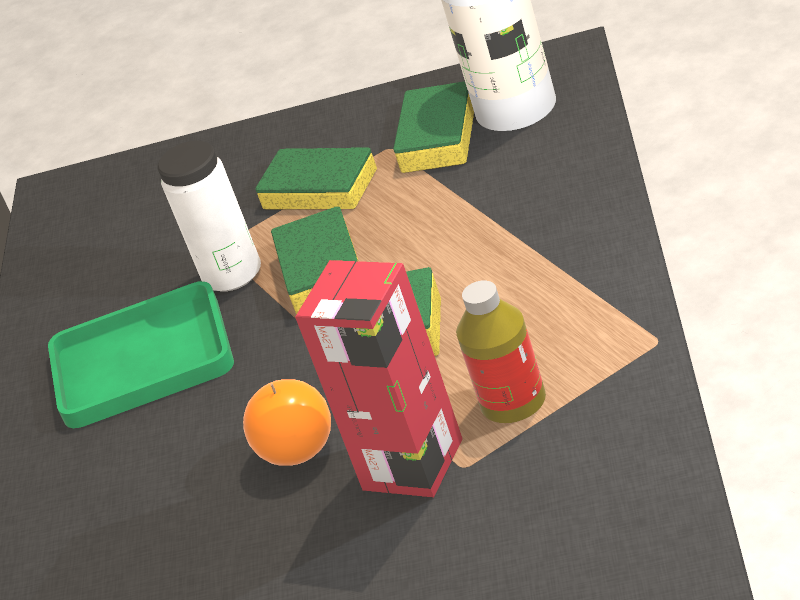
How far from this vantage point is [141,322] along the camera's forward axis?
2.03 metres

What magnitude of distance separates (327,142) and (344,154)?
0.281 ft

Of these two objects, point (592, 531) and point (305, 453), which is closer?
point (592, 531)

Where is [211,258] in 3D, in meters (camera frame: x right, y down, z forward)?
(-0.187, -0.041, 2.004)

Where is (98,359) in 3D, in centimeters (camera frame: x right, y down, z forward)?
(-29.8, 5.9, 200.1)

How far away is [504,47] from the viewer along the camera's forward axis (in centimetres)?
206.3

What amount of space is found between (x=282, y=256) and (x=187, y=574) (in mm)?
389

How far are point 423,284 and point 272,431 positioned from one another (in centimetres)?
22.7

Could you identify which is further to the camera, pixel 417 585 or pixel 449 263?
pixel 449 263

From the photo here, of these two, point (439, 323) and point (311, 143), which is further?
point (311, 143)

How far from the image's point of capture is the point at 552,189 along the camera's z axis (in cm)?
202.4

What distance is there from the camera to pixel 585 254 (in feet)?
6.33

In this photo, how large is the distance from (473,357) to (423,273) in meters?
0.19

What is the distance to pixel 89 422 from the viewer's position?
1929 millimetres

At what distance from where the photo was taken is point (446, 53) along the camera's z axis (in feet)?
11.39

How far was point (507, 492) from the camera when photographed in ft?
5.60

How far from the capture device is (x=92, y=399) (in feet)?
6.41
